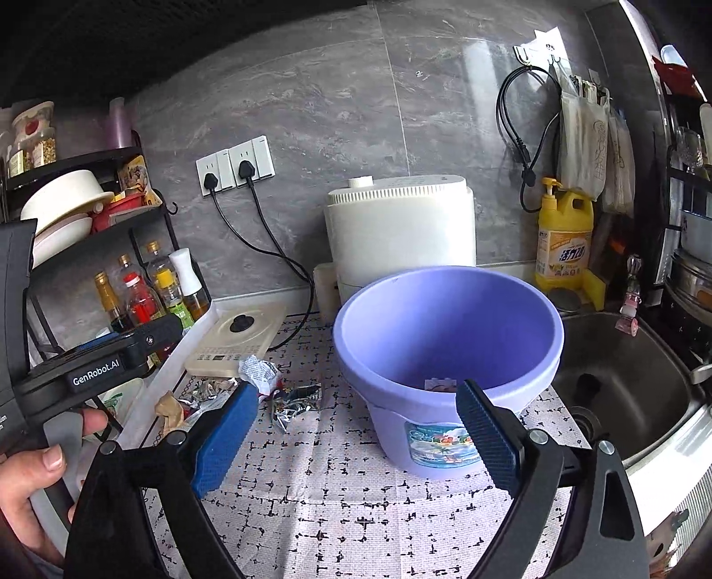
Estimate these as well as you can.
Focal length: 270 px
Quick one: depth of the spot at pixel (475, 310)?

11.4 inches

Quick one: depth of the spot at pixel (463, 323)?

12.0 inches

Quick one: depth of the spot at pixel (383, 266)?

12.8 inches

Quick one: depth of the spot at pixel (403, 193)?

11.0 inches

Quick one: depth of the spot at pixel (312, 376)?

16.5 inches

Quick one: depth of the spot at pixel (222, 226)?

21.3 inches

